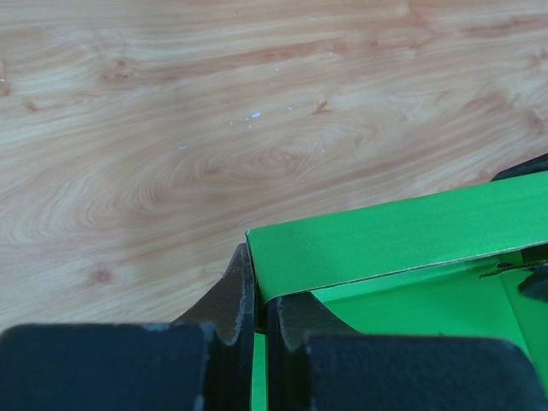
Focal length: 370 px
**Depth to the spot at (268, 205), please.**
Approximately 0.352 m.

**What is the depth value of the spot at (228, 92)?**
Somewhere near 0.344 m.

**At what distance from the camera does the spot at (535, 394) appear?**
About 0.031 m from the camera.

**Need depth of the spot at (147, 268) from the camera.**
Roughly 0.304 m.

**Checking: how far is the spot at (102, 212) from my camera right now?**
The spot at (102, 212) sits about 0.293 m away.

**Determine whether the spot at (128, 110) or the spot at (278, 281) is closer to the camera.**
Going with the spot at (278, 281).

**how far away is the spot at (268, 205) from the spot at (278, 281)**
Straight line: 0.257 m.

